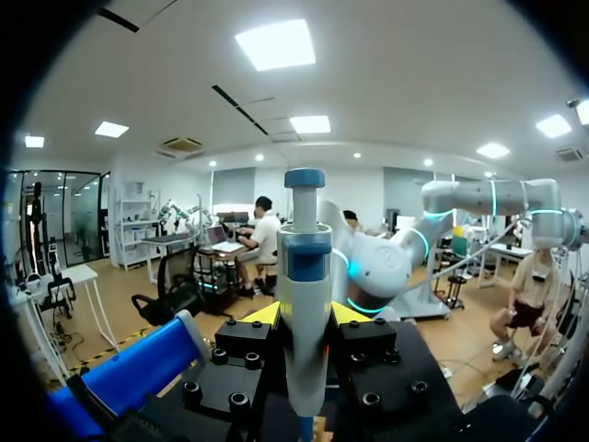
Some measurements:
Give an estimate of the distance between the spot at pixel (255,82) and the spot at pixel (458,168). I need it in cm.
520.6 cm
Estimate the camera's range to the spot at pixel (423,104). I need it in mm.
1799 mm
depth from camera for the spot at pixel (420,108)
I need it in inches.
75.5 in
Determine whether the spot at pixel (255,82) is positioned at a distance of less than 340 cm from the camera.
yes
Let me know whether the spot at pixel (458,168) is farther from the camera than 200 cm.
yes
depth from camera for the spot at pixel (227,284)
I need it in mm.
2584 mm
